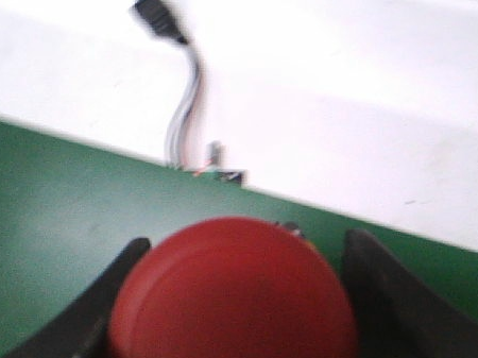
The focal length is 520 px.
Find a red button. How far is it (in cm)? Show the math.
Position in the image: (232, 309)
Endpoints: (113, 308), (351, 308)
Size in pixels = 351 - 113 = 238 px
Actual size: about 3.6 cm
Distance from the camera = focal length * actual size / size in pixels = 520 * 3.6 / 238 = 7.9 cm
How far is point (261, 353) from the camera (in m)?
0.07
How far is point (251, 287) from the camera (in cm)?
7.5
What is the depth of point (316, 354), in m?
0.07
